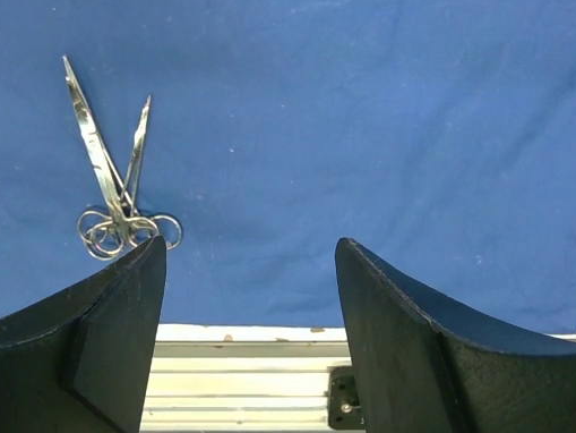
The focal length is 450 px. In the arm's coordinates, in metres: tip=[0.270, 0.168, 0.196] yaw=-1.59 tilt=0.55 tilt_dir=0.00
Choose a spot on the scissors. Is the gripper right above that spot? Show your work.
Scissors: pixel (108, 232)
Spot straight below the gripper: (256, 139)
Offset right in the picture ≈ -0.117 m
Offset up in the picture ≈ -0.074 m
Picture right, in the arm's axes = (cos(yaw), sin(yaw)) = (cos(-1.59), sin(-1.59)) = (-0.019, -1.000)
Picture up, in the arm's axes = (-sin(yaw), cos(yaw)) = (1.000, -0.019)
Move = offset right · picture right + offset up · picture up = -0.117 · (-0.019, -1.000) + (-0.074) · (1.000, -0.019) = (-0.072, 0.118) m
New position = tip + move = (0.270, 0.168) + (-0.072, 0.118) = (0.198, 0.286) m
Distance to move = √((-0.072)² + 0.118²) = 0.138 m
Lined up (within 0.02 m)? 0.138 ≥ 0.02, so no
